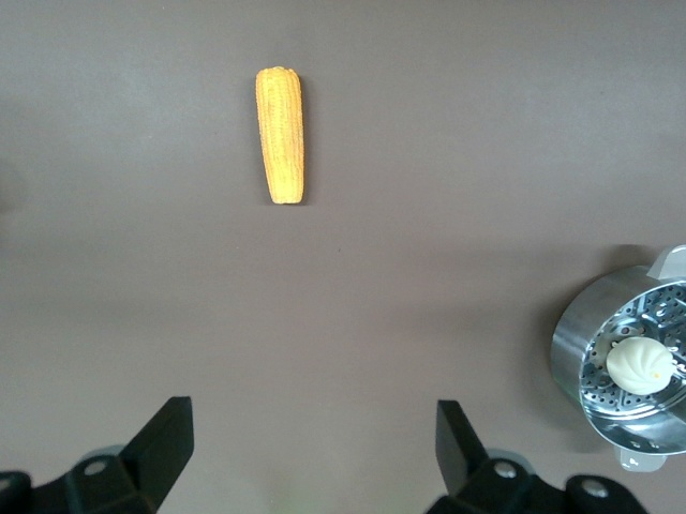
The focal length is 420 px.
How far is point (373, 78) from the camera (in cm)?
50.0
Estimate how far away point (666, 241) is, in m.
0.550
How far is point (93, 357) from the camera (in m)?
0.584
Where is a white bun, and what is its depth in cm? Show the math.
Pixel: (642, 363)
Opposite edges: (619, 386), (662, 343)
Apparent span = √((662 − 619)² + (386 − 343)²) = 61 px
Actual span ≈ 7.9 cm
Depth = focal length × actual span / apparent span = 420 × 7.9 / 61 = 54.4 cm
